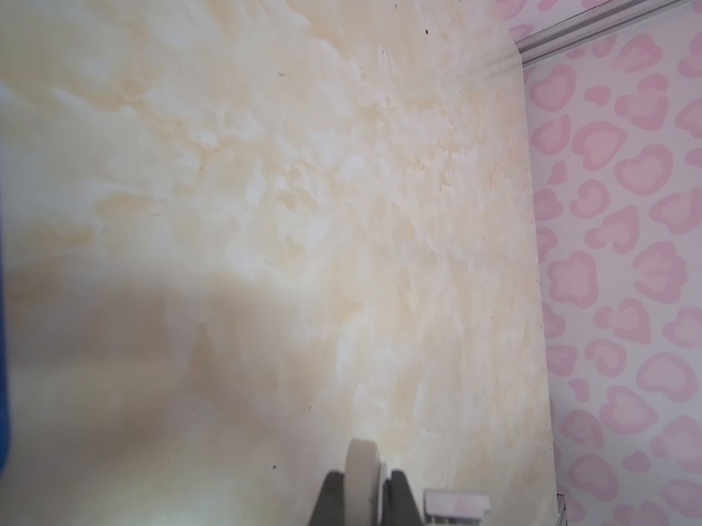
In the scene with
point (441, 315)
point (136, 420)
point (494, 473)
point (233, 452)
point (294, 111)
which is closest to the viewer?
point (136, 420)

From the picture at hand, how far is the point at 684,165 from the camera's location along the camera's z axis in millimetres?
536

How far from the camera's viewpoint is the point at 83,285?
0.098 meters

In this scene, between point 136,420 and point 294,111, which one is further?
point 294,111

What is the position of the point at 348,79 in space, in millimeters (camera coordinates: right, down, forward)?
(-1, -93, 206)

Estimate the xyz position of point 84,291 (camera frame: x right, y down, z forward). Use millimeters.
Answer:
(-69, 7, 98)

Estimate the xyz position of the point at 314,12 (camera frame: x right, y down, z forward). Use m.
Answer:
(-0.017, -0.114, 0.187)

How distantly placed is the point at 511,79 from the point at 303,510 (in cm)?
58.6

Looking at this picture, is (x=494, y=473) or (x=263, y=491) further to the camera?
(x=494, y=473)

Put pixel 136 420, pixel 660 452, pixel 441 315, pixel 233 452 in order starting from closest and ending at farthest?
pixel 136 420 → pixel 233 452 → pixel 441 315 → pixel 660 452

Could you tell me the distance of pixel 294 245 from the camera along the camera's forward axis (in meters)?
0.159

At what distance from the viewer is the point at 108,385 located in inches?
3.91

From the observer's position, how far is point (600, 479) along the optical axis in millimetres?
586

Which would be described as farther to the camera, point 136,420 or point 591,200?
point 591,200

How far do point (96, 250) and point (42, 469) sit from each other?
51 mm

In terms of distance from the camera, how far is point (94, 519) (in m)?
0.093

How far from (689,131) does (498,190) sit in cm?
35.1

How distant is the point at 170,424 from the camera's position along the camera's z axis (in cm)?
11.0

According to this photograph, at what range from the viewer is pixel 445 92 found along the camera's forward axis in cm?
32.3

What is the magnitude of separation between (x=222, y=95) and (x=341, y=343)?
0.109 m

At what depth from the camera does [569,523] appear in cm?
61.2

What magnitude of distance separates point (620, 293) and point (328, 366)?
606 mm

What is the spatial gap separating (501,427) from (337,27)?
14.02 inches
